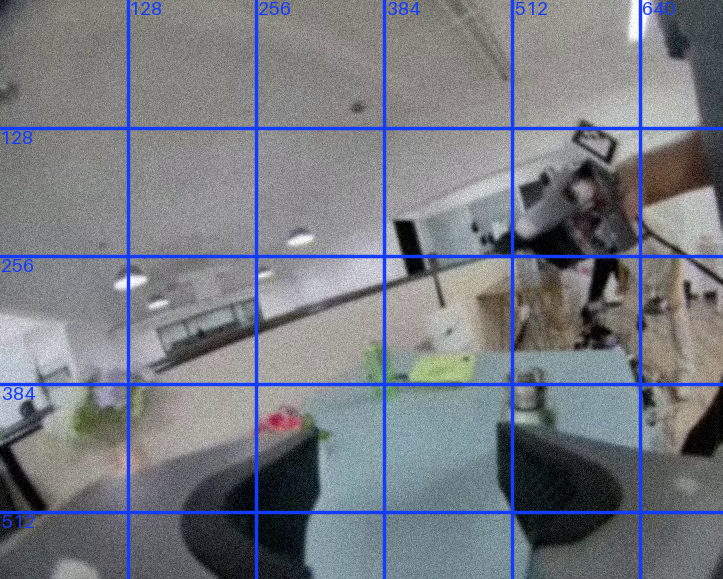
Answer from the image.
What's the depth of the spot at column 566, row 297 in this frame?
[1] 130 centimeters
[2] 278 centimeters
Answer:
2
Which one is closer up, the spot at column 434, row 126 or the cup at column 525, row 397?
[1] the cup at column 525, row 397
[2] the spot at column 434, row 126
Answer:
1
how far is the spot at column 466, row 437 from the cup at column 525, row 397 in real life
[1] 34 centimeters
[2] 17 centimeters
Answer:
2
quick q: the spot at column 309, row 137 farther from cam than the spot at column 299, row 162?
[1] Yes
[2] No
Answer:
2
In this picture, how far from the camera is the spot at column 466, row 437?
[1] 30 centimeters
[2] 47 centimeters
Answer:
1
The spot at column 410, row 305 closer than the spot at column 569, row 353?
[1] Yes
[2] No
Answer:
2
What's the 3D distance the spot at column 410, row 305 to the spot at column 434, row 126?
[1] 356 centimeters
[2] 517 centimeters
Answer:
1
